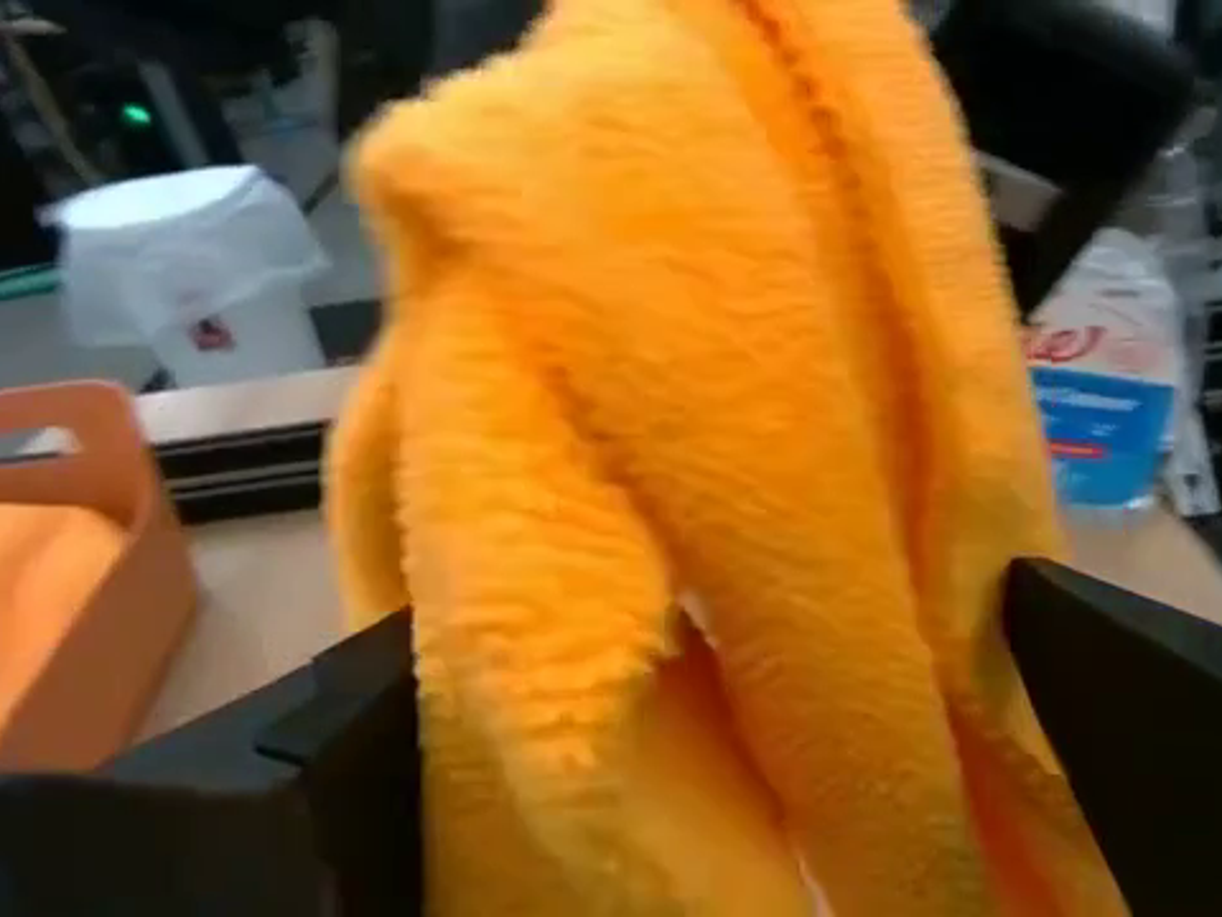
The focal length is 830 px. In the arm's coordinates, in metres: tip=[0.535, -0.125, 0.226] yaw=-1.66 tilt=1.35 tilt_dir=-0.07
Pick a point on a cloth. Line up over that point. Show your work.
Cloth: pixel (711, 459)
Where the gripper would land: (767, 611)
Gap right in the image: about -0.004 m
Gap up in the image: about -0.017 m (measured parallel to the ground, though from here the point appears above the landing spot)
Image right, in the arm's axes = (cos(yaw), sin(yaw)) = (cos(-1.66), sin(-1.66)) = (-0.089, -0.996)
Image up, in the arm's axes = (-sin(yaw), cos(yaw)) = (0.996, -0.089)
Move = gap right * image right + gap up * image up = -0.004 * (-0.089, -0.996) + (-0.017) * (0.996, -0.089) = (-0.017, 0.005) m
New position = tip + move = (0.535, -0.125) + (-0.017, 0.005) = (0.518, -0.120) m
Length of the move = sqrt((-0.017)^2 + 0.005^2) = 0.018 m
Lined up to begin with (within 0.02 m)? 0.018 < 0.02, so yes
